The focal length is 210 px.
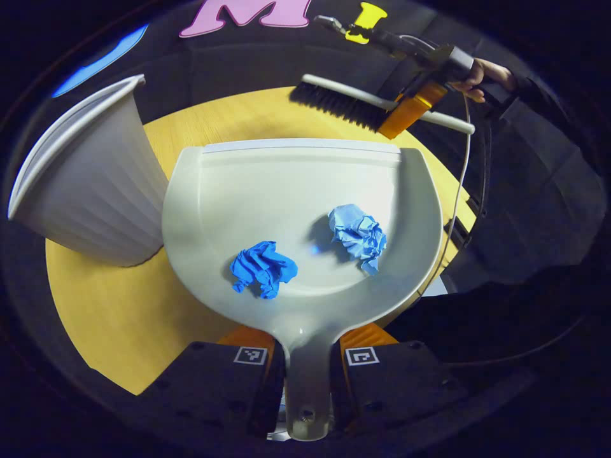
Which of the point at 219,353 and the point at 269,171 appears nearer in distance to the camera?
the point at 219,353

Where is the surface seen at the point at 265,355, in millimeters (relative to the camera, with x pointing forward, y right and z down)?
(68, -17, 60)

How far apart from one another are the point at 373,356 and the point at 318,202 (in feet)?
0.365

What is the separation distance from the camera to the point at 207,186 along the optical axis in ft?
0.449

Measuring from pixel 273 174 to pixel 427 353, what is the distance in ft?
0.497

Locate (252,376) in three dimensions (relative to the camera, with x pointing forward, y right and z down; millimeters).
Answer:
(53, -19, 61)

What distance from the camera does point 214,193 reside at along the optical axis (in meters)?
0.137

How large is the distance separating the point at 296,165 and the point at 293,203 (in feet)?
0.105

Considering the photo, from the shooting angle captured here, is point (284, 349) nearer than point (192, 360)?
No

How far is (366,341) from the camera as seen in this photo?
0.084 metres

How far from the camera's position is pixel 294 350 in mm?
88

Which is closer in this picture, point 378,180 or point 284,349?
point 284,349

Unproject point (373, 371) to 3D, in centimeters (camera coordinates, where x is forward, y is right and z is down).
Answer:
(5.5, 2.6, 6.0)

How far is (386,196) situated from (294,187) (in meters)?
0.069

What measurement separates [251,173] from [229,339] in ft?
0.402

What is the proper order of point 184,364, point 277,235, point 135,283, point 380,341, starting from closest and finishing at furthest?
point 184,364, point 380,341, point 277,235, point 135,283

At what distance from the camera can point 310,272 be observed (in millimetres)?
132

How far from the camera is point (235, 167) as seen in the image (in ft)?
0.454

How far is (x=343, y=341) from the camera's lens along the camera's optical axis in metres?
0.085

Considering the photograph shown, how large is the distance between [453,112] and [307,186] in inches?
35.79

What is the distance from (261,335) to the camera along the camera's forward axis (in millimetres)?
94

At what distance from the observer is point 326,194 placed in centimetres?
14.0

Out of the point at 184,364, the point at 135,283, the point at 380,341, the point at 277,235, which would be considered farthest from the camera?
the point at 135,283
